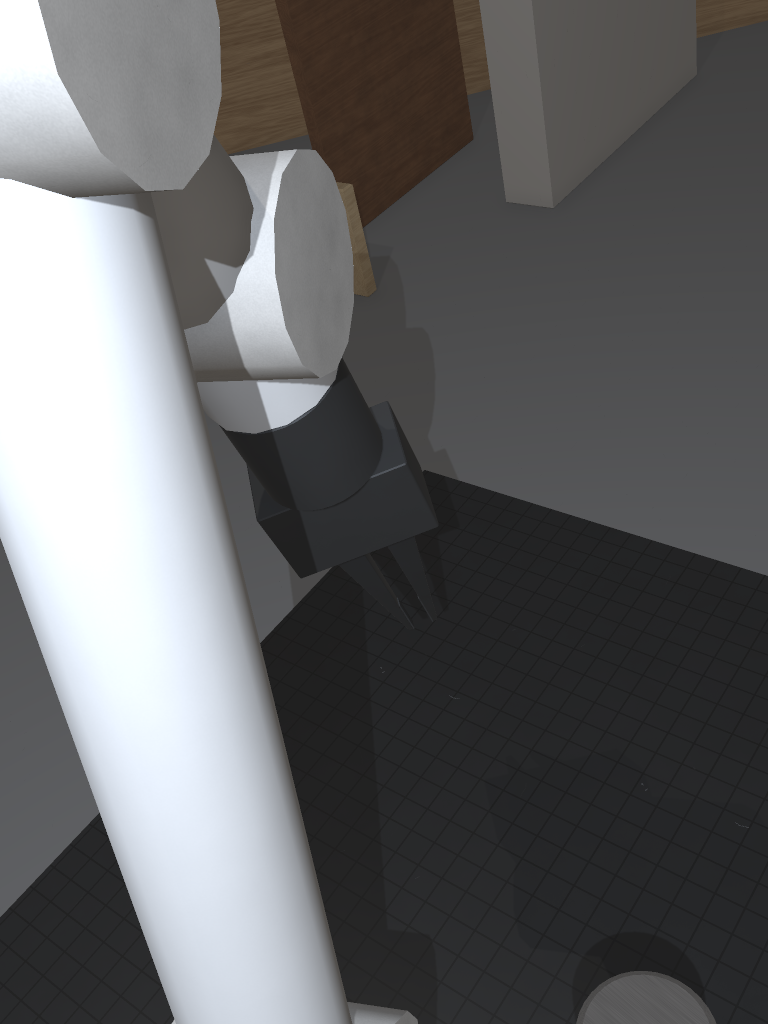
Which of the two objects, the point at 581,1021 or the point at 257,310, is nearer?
the point at 257,310

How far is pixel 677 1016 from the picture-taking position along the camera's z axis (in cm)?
56.4

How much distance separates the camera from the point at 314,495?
22.08 inches

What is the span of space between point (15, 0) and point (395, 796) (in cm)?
68.4

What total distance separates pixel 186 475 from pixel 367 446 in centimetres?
23.0

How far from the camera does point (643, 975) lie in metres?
0.58

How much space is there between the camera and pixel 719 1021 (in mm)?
663

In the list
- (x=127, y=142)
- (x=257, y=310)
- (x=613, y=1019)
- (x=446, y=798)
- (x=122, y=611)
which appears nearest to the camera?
(x=127, y=142)

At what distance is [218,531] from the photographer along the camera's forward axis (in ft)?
1.18

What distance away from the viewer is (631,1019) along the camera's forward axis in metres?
0.57

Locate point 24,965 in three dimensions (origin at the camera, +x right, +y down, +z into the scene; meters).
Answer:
(-0.260, 0.328, 0.786)

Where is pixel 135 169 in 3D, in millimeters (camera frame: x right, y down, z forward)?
(-63, -87, 277)

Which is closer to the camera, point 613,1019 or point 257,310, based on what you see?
point 257,310

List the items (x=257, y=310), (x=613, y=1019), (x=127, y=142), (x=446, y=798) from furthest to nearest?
(x=446, y=798) > (x=613, y=1019) > (x=257, y=310) > (x=127, y=142)

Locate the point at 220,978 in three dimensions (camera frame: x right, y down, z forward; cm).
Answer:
(-6.4, 18.2, 42.3)

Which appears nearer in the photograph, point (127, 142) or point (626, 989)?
point (127, 142)

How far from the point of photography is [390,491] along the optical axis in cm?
58.8

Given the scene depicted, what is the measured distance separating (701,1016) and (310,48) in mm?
2599

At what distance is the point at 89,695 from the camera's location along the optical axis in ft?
1.18

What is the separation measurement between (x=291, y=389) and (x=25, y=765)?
151.4cm

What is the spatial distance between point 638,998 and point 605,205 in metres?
2.59

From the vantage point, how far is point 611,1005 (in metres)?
0.57

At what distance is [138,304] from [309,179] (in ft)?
0.56
